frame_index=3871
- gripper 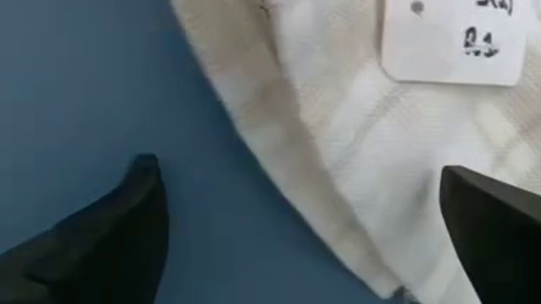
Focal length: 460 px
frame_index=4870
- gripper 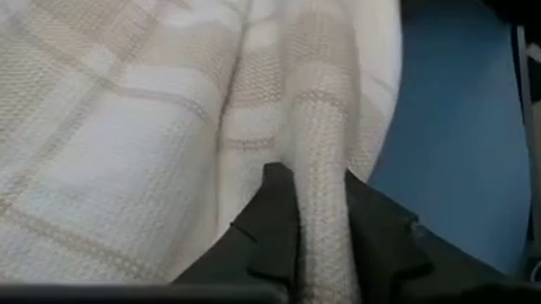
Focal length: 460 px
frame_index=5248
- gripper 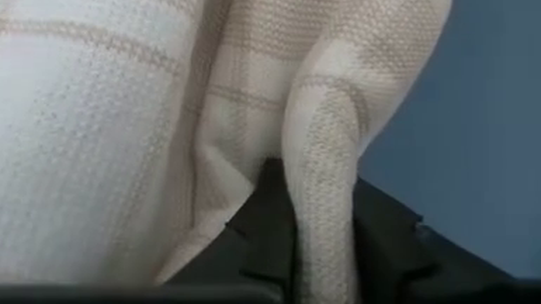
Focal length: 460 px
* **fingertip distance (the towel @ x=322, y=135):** 3.3 centimeters
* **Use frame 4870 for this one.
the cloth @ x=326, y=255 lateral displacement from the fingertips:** right by 0.1 centimeters
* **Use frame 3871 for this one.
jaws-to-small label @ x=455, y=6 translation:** right by 3.9 centimeters, up by 4.1 centimeters, forward by 2.2 centimeters
